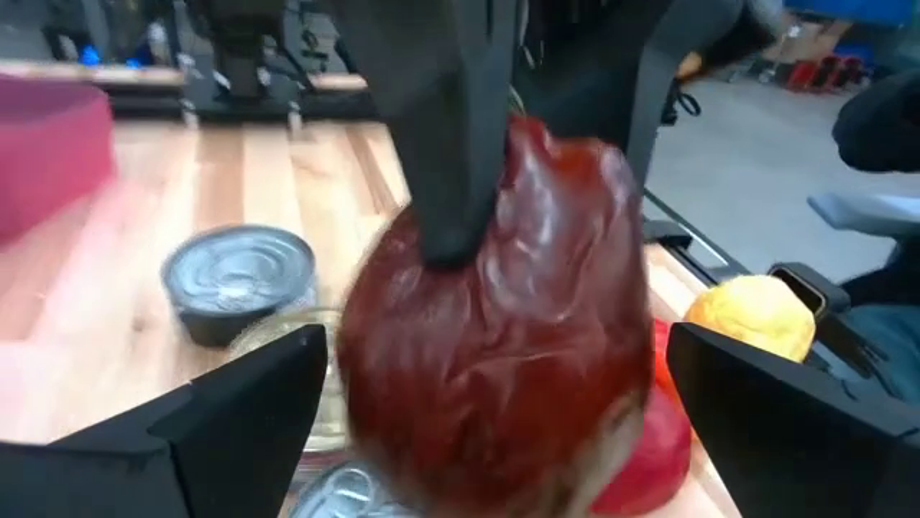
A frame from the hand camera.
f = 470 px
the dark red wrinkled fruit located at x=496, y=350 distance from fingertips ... 3.2 cm
